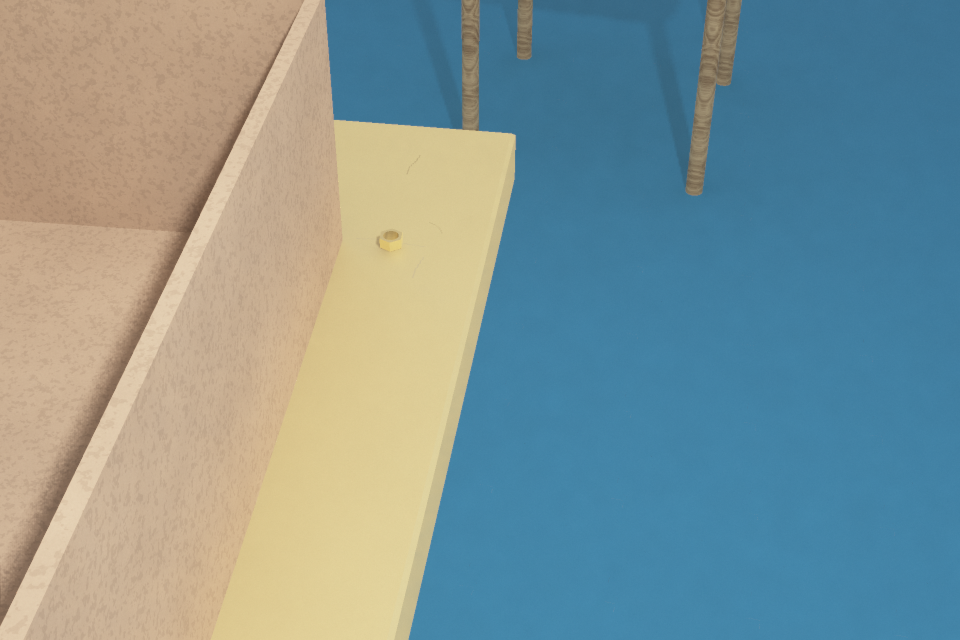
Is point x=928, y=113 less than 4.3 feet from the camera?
no
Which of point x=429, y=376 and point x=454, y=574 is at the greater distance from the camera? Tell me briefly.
point x=454, y=574
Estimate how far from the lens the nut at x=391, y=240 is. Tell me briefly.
2.0 feet, roughly.
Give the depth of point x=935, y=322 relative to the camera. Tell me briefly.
The depth is 6.4 feet.
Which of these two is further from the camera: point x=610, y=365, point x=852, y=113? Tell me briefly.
That's point x=852, y=113.
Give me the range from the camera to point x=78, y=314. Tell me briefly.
Roughly 1.8 feet.
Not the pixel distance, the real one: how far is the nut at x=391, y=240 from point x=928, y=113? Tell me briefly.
The distance is about 6.6 feet.
